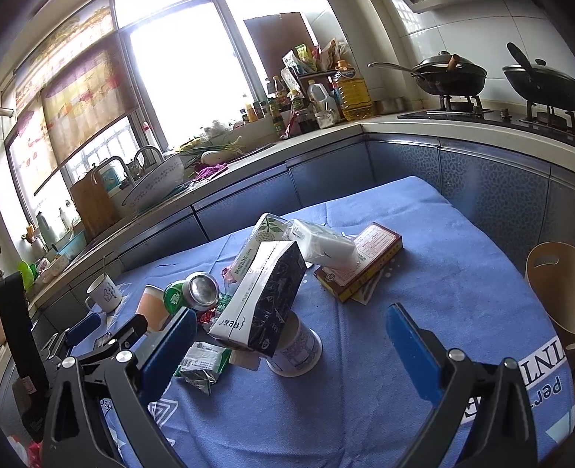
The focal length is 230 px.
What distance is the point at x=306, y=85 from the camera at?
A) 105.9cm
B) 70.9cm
A
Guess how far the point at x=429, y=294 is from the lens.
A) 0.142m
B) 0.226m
B
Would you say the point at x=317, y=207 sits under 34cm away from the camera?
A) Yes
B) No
B
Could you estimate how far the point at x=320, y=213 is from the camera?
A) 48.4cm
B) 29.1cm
A
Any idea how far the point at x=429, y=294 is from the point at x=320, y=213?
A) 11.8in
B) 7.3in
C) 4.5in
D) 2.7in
A
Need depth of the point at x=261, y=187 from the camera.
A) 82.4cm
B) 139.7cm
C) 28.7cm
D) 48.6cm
A
